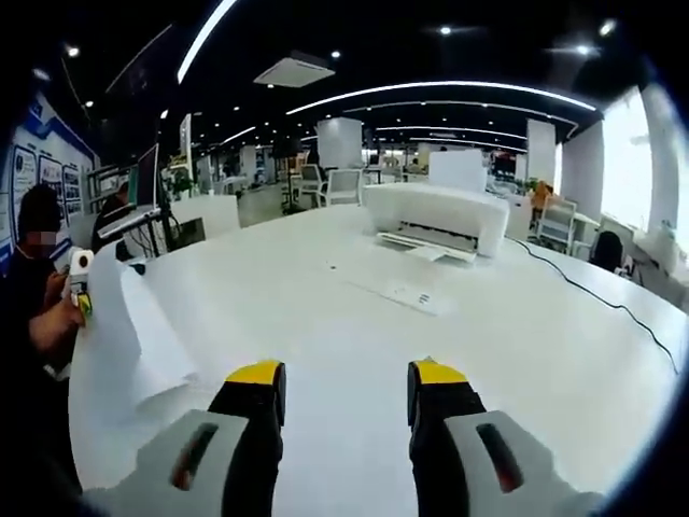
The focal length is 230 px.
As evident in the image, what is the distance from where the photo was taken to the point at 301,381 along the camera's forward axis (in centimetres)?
22.0

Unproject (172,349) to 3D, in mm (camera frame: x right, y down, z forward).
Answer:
(-248, 126, 237)

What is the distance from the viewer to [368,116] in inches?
204.50

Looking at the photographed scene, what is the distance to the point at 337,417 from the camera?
179 mm

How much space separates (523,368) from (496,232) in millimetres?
366

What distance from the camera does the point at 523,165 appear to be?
13.204 feet

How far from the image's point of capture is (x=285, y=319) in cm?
32.3

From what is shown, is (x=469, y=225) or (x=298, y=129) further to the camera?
(x=298, y=129)

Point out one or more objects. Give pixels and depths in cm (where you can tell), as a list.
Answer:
- dark cable [581, 287]
- flat sheet [398, 291]: 39.1 cm

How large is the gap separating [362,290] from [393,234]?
0.298 meters

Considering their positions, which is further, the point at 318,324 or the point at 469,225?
the point at 469,225

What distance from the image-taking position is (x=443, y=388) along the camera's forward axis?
7.6 cm

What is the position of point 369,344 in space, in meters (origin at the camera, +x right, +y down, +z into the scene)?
(0.031, 0.106, 0.275)

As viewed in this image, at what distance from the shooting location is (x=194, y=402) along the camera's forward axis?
0.560 ft

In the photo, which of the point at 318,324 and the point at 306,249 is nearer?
the point at 318,324

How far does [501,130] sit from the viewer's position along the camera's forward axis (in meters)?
4.118

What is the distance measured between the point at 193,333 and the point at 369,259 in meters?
0.396

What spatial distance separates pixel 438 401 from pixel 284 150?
5009 millimetres
